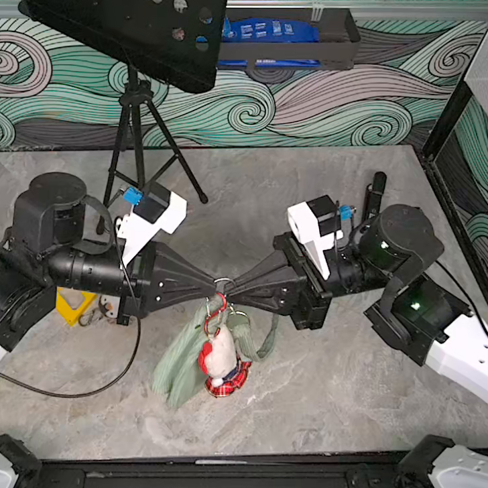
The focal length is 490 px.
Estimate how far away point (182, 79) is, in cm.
74.4
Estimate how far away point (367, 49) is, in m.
1.060
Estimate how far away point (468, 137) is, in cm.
112.3
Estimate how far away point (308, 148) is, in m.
1.257
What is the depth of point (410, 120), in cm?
121.5
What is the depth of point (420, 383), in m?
0.860
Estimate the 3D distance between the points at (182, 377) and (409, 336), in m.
0.254
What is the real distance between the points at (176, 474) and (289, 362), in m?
0.271
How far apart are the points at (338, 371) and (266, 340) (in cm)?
25.2
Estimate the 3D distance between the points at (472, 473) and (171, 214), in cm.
49.0
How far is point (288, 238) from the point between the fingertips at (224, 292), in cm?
10.1
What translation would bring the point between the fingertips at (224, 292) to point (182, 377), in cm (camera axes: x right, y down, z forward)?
-4.8, 9.9, 0.5
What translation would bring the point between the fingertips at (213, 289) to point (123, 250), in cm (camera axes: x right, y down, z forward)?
-9.7, -4.6, -2.5
